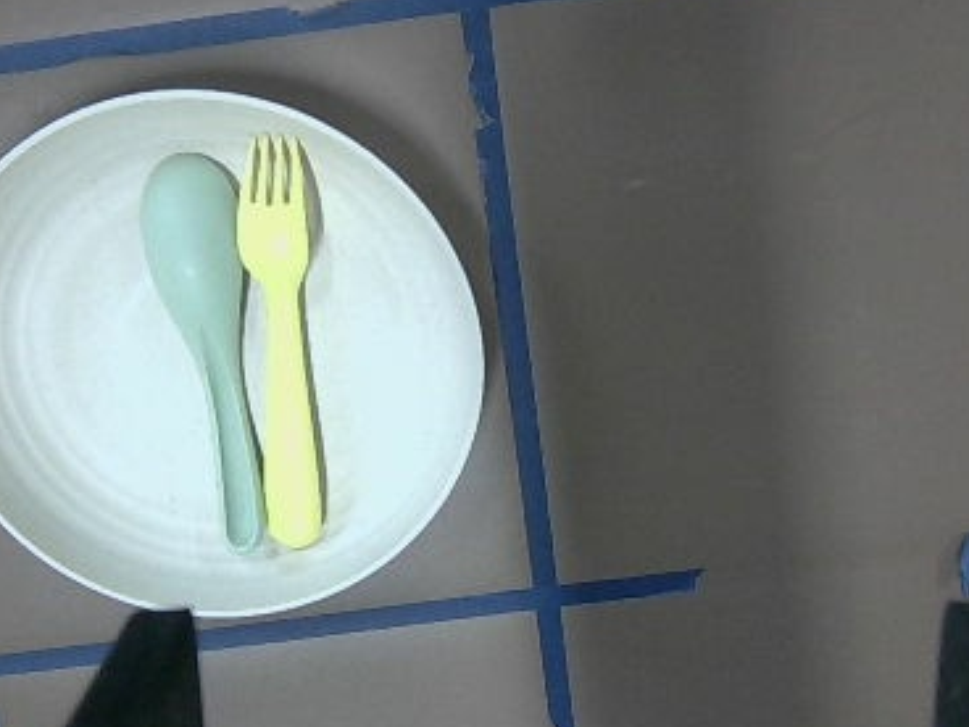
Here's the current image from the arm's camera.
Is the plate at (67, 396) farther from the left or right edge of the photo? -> right
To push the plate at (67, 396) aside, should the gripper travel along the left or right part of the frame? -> left
